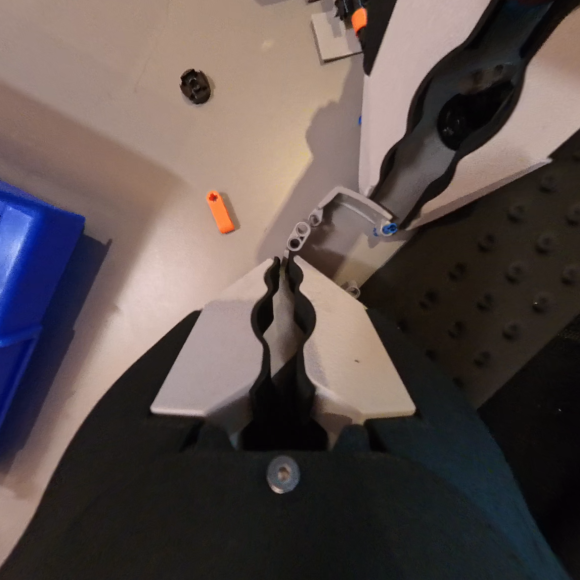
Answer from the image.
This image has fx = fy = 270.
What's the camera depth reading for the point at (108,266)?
0.160 metres

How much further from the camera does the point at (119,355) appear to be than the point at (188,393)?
0.100 metres

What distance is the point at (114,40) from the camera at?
0.145 metres

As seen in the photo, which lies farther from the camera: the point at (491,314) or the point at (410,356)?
The point at (491,314)

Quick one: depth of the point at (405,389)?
0.069 metres

